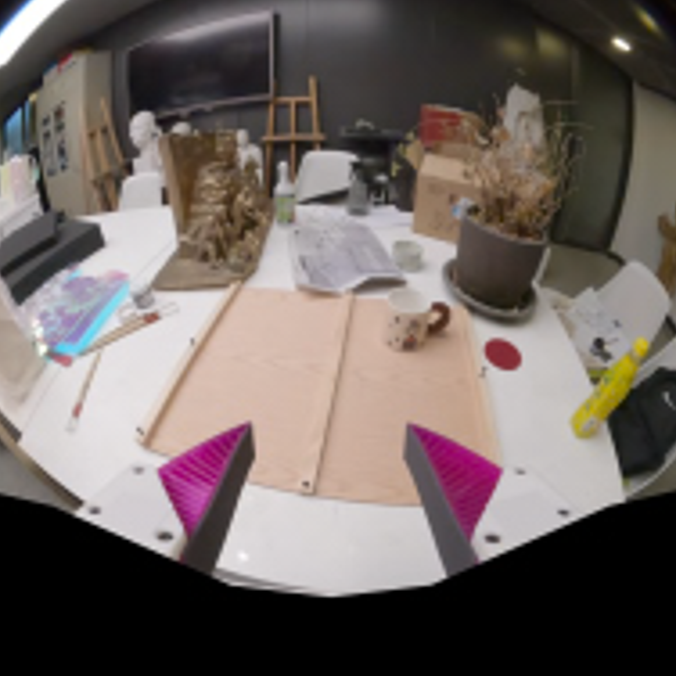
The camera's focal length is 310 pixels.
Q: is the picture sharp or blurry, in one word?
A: blurry
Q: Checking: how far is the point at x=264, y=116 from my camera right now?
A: 2.12 meters
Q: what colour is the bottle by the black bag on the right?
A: bright yellow
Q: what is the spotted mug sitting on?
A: the mug is sitting on the light wooden board on the table.
